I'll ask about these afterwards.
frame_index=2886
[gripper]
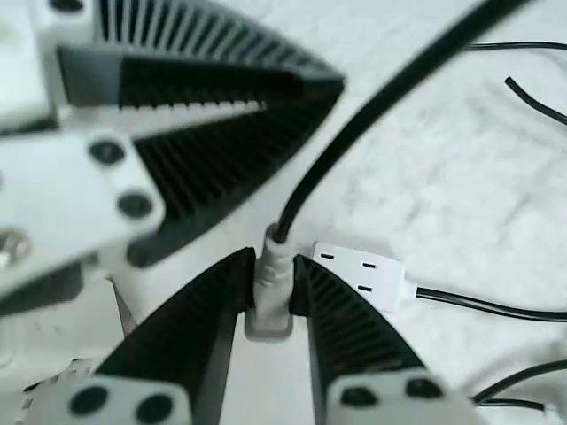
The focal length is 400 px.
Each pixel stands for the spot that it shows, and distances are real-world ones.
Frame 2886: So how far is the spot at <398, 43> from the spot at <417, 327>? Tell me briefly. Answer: My estimate is 0.184 meters.
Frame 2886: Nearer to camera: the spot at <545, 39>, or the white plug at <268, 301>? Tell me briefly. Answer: the white plug at <268, 301>
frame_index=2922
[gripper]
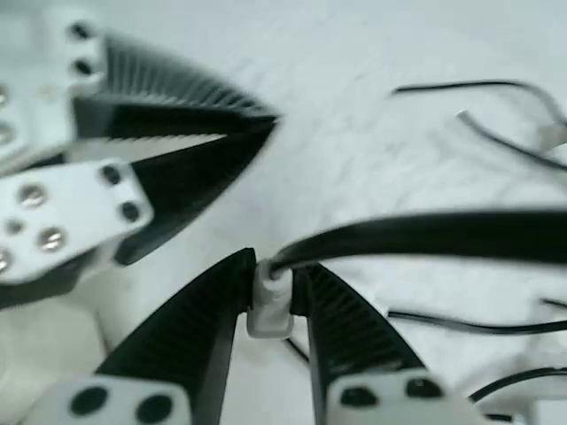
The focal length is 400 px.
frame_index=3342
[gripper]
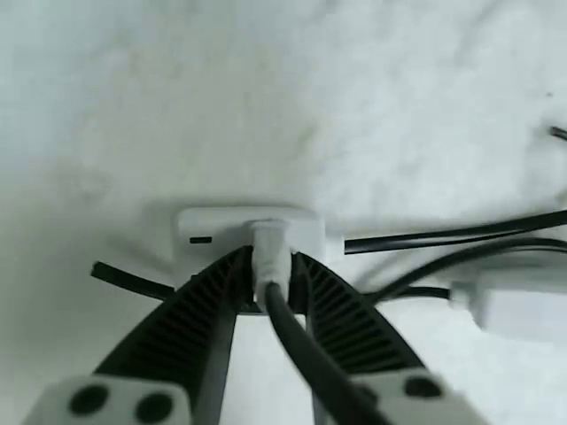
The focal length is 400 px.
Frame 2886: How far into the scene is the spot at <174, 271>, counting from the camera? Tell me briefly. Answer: I'd say 0.232 meters.
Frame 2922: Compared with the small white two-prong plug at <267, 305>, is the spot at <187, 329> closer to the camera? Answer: Yes
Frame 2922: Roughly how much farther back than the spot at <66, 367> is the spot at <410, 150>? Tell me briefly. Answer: By about 0.094 meters.
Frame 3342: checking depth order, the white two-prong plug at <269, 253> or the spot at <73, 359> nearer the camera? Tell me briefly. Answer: The white two-prong plug at <269, 253> sits closer.
